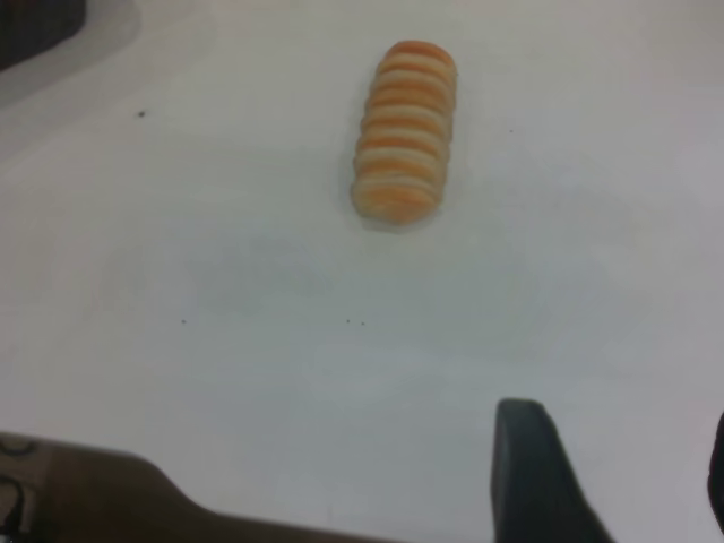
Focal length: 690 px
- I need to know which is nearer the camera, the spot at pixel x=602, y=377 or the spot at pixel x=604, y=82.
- The spot at pixel x=602, y=377
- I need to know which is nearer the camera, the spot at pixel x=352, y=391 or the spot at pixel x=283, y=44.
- The spot at pixel x=352, y=391
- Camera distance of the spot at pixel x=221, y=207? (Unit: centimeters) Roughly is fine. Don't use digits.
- Forty-eight centimetres
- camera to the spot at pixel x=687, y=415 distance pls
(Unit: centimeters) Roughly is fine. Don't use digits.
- Forty-two centimetres
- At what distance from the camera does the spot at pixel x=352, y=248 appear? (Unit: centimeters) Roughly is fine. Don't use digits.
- Forty-seven centimetres
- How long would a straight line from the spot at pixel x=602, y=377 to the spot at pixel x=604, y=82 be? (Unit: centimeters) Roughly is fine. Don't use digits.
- Twenty-four centimetres
